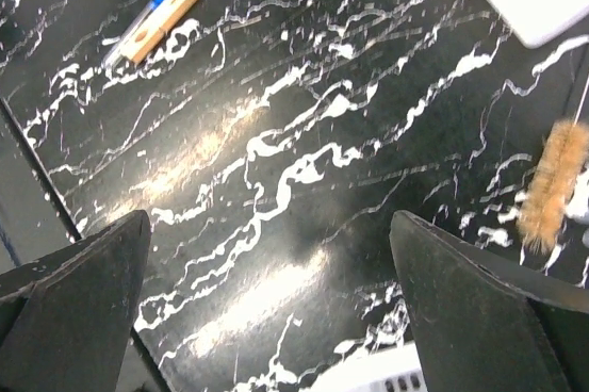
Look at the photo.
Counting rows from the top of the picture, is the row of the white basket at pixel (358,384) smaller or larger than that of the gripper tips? The row number is larger for the white basket at pixel (358,384).
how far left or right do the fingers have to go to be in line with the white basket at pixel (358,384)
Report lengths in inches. I'd say 1.8in to the right.
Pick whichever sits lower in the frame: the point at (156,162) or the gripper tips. The gripper tips are lower in the frame.
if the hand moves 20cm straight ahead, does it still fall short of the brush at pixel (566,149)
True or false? false
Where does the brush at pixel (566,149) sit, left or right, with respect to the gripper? right
